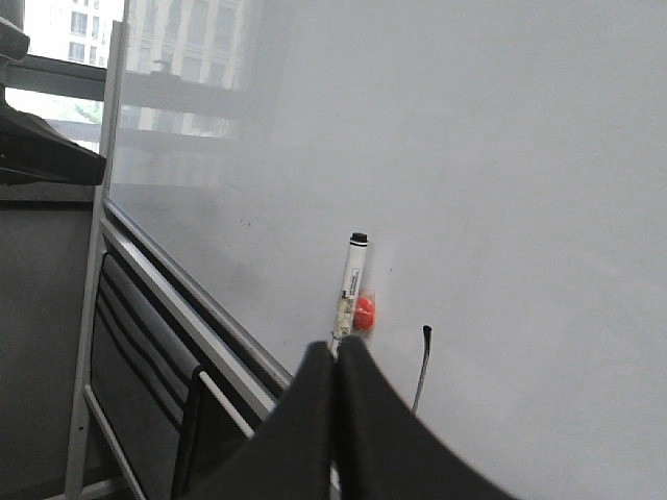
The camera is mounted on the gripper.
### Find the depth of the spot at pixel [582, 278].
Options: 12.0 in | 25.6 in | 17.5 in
12.0 in

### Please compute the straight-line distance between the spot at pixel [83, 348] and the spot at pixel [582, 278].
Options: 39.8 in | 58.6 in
39.8 in

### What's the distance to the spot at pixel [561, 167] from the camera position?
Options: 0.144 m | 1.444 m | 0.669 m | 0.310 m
0.310 m

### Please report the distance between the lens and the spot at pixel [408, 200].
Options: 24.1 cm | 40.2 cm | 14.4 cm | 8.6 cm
40.2 cm

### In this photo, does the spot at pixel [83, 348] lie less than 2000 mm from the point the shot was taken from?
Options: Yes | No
Yes

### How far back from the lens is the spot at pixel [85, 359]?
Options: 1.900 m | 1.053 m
1.053 m

